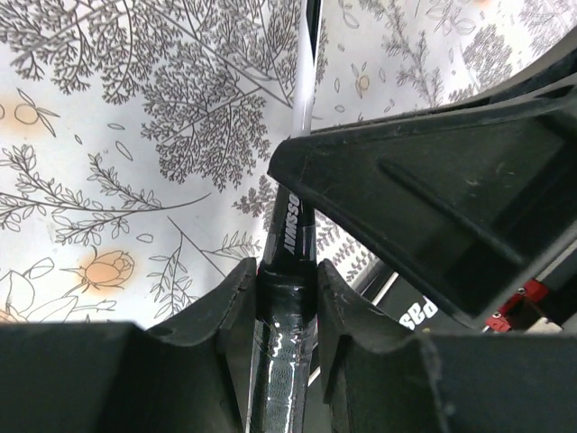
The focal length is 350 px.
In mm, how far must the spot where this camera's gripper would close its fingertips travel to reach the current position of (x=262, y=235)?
43

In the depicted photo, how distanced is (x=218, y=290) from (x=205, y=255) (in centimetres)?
7.4

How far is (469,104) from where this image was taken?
0.391 feet

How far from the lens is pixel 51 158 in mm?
129

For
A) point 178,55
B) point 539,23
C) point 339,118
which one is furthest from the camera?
point 539,23

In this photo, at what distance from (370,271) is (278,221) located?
0.137m

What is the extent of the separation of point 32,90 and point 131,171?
4.2cm

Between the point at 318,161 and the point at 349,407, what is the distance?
71mm

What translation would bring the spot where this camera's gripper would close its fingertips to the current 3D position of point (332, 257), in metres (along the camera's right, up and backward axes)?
(0.029, -0.004, -0.072)

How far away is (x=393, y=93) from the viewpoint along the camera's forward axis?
0.209 m

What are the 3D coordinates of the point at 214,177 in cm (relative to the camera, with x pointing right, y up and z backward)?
(-3.5, 2.0, -16.5)

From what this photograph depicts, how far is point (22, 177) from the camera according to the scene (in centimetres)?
12.6

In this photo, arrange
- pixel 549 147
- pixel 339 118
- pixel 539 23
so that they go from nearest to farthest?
pixel 549 147 → pixel 339 118 → pixel 539 23

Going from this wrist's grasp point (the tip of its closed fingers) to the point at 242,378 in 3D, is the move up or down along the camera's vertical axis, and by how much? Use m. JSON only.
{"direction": "down", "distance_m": 0.022}

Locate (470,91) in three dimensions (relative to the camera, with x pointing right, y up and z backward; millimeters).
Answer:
(128, 91, -248)

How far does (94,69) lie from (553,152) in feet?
0.499

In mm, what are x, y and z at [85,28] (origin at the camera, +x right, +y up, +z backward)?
(-72, 68, -123)

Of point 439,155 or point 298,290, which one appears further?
point 298,290

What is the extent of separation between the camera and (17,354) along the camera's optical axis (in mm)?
32

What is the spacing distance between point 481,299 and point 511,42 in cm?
24.3

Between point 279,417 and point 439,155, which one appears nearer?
point 439,155

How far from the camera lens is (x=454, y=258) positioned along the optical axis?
4.13 inches

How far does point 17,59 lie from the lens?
116 mm

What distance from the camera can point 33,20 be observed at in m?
0.116

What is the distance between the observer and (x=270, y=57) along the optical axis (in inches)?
6.39

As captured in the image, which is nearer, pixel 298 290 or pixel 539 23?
pixel 298 290

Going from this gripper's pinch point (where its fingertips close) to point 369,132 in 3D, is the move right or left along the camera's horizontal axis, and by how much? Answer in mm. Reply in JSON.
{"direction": "right", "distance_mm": 26}
